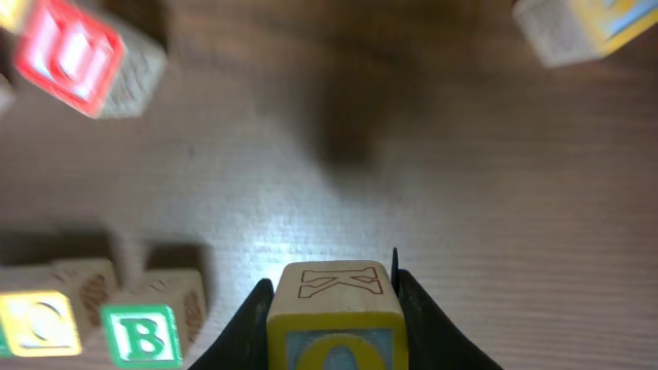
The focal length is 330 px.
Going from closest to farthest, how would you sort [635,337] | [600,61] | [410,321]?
[410,321] < [600,61] < [635,337]

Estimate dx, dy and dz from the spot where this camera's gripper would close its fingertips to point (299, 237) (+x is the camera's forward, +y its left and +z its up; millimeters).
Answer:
(62, 12, 9)

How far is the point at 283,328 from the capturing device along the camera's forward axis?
69mm

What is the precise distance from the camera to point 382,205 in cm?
15.2

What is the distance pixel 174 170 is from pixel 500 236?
152mm

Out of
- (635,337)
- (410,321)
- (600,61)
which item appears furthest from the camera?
(635,337)

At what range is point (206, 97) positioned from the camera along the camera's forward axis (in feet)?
0.47

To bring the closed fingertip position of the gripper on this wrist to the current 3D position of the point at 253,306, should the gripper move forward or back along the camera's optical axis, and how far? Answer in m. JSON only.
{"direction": "back", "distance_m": 0.018}

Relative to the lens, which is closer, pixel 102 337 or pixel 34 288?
pixel 34 288

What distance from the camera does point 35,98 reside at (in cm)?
14.6

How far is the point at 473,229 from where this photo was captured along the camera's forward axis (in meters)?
0.15

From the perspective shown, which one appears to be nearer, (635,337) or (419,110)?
(419,110)

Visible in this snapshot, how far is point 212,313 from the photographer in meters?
0.17

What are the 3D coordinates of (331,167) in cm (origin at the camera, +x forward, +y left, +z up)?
(14.9, -0.3, 0.7)

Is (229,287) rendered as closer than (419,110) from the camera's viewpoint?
No

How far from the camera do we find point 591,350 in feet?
0.54

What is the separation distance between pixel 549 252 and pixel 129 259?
0.20m

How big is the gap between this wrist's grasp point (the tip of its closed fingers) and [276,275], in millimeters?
72

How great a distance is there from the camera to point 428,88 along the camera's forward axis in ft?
0.46

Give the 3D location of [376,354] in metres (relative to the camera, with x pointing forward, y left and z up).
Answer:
(0.070, -0.011, -0.036)

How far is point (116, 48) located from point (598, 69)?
18.4 centimetres

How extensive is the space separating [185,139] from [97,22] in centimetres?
5.3

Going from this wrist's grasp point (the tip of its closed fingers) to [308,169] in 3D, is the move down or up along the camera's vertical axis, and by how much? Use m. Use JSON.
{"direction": "up", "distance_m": 0.041}

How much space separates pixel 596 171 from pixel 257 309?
155mm

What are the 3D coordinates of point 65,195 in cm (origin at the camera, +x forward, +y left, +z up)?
(15.6, 12.3, -0.6)

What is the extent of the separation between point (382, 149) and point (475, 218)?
5.3 cm

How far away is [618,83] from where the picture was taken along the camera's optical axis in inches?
5.36
